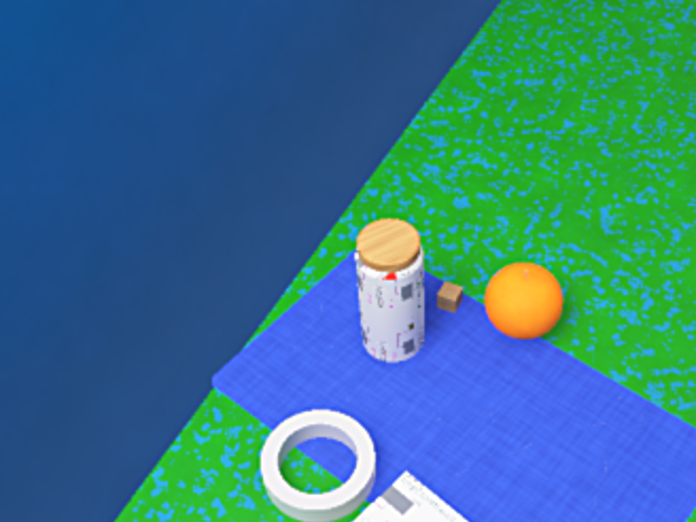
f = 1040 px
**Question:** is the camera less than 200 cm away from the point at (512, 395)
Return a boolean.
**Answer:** true

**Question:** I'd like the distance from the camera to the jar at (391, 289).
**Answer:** about 97.4 cm

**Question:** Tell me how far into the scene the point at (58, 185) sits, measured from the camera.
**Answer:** about 125.4 cm

